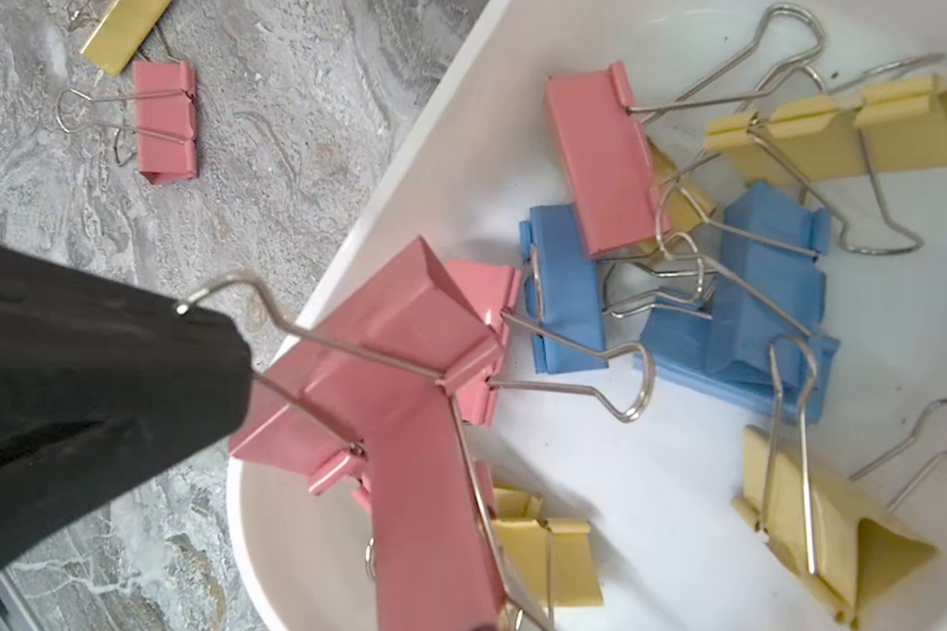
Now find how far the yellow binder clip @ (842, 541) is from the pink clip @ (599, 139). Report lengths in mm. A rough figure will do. Approx. 116 millimetres
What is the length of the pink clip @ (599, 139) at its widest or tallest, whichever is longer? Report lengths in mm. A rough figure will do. Approx. 50 millimetres
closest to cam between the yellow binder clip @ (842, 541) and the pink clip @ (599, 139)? The yellow binder clip
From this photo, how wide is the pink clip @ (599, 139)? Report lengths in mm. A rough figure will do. Approx. 26 millimetres
